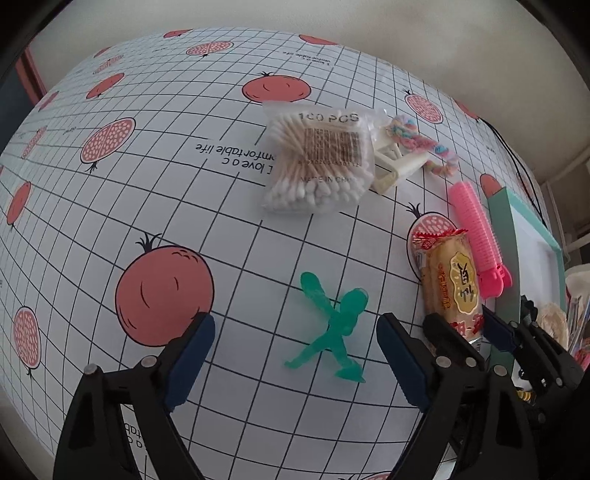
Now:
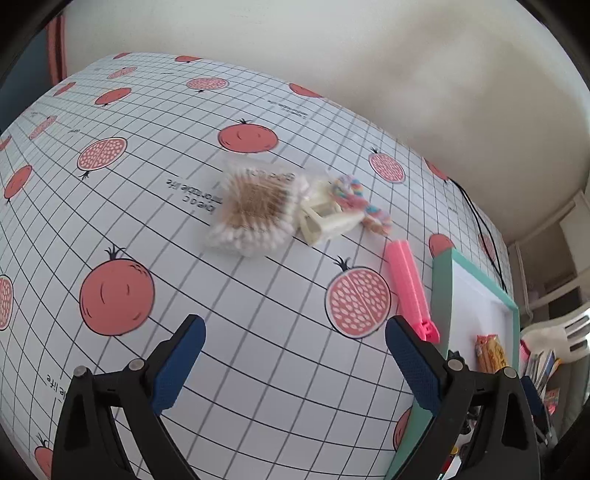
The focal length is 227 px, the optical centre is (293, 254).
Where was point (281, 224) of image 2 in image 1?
[359, 170]
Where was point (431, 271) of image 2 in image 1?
[489, 212]
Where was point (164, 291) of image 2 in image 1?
[225, 275]
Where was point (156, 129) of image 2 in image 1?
[165, 99]
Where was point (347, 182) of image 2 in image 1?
[403, 123]
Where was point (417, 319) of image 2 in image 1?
[492, 263]
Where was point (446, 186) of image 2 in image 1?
[479, 125]
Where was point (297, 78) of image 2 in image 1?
[303, 30]
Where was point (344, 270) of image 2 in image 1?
[417, 217]
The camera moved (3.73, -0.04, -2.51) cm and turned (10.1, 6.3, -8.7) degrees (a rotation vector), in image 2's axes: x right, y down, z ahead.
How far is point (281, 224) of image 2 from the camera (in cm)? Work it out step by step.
In image 1: (359, 170)
Lens distortion: too large to triangulate
Depth ≈ 15.4 cm
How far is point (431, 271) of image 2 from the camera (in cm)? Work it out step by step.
In image 1: (489, 212)
Lens distortion: too large to triangulate
Depth ≈ 23.5 cm
